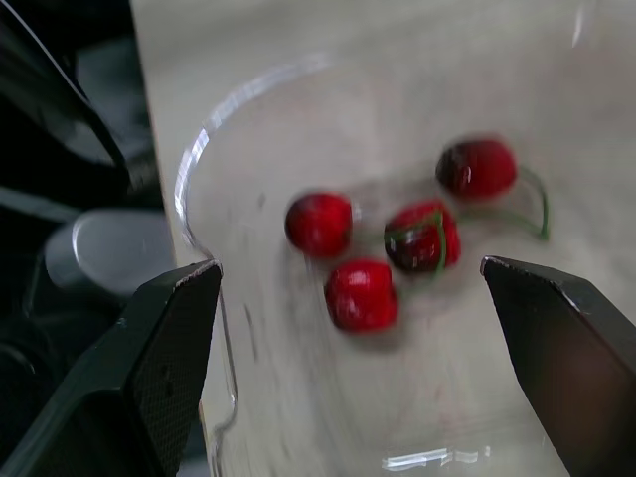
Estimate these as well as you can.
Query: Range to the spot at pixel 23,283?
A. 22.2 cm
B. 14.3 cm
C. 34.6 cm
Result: C. 34.6 cm
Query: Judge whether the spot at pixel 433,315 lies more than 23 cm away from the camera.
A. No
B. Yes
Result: A. No
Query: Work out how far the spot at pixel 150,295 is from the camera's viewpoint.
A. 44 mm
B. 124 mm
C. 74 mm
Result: C. 74 mm
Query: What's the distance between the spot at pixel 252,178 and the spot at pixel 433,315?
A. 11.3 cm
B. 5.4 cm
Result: A. 11.3 cm
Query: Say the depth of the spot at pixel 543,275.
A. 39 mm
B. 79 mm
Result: B. 79 mm
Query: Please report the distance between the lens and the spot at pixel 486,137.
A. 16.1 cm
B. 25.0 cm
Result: A. 16.1 cm
